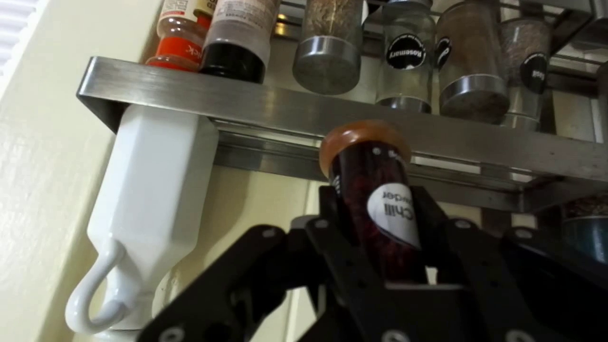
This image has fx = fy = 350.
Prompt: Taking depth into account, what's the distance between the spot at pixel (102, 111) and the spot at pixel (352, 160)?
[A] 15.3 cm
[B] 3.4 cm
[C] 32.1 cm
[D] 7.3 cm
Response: [A] 15.3 cm

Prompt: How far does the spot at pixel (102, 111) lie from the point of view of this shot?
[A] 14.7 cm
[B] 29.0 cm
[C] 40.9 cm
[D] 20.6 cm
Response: [D] 20.6 cm

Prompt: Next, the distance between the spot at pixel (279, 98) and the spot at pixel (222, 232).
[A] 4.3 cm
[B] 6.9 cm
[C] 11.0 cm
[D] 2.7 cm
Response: [C] 11.0 cm

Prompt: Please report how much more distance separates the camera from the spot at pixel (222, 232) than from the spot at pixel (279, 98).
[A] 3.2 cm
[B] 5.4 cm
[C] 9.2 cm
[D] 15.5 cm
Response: [B] 5.4 cm

